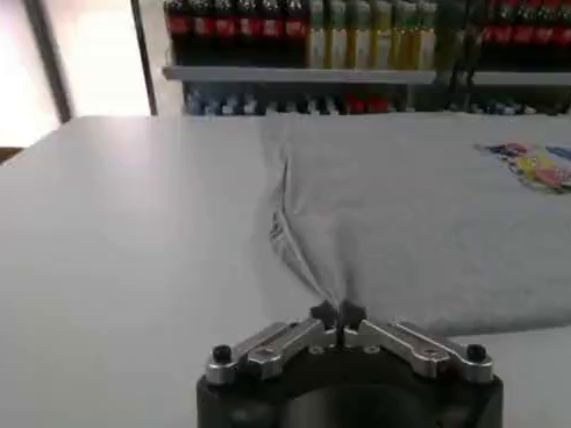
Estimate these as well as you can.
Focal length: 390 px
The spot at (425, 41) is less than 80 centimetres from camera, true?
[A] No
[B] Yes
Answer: [A]
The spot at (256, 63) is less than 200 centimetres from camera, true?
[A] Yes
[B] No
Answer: [A]
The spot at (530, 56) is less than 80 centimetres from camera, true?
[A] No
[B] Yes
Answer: [A]
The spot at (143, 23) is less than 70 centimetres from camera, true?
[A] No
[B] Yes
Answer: [A]
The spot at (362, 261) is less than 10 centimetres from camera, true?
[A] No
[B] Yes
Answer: [A]
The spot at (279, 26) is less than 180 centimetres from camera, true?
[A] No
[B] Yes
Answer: [B]
